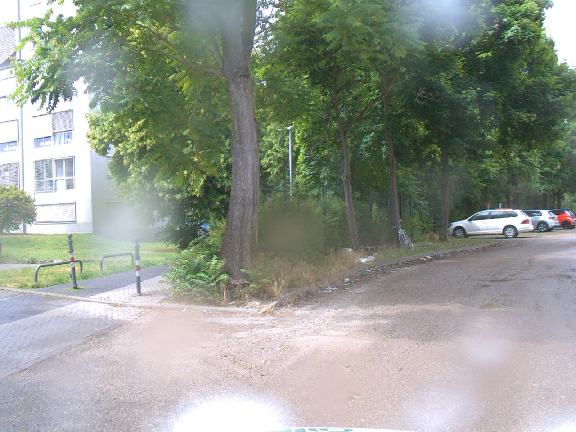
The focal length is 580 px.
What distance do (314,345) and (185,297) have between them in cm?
350

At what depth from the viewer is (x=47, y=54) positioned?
31.0ft

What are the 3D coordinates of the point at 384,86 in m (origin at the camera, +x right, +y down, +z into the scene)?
(3.13, -4.00, 18.95)

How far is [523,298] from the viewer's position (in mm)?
9648

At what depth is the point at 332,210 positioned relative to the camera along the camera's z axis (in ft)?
53.9

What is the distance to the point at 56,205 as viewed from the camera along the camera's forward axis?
4098cm

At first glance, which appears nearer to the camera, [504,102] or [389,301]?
[389,301]

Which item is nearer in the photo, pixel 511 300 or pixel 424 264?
pixel 511 300

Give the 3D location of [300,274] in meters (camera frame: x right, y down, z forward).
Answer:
(0.22, 1.02, 10.61)

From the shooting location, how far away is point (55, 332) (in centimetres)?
781

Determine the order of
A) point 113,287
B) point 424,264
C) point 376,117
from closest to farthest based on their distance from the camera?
point 113,287
point 424,264
point 376,117

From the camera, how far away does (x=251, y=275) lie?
949 centimetres

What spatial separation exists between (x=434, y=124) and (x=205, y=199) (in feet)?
32.4

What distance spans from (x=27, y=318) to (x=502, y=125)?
67.9 ft

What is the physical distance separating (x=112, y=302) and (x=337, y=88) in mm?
7877

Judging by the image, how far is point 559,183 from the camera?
52191 mm

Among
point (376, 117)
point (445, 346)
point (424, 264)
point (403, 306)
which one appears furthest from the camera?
point (376, 117)

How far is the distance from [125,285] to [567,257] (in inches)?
466

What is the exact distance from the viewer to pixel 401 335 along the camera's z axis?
23.7ft

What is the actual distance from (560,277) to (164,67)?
896cm

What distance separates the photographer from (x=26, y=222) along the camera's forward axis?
129 feet

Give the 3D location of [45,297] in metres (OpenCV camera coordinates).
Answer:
(-4.62, 1.49, 11.00)
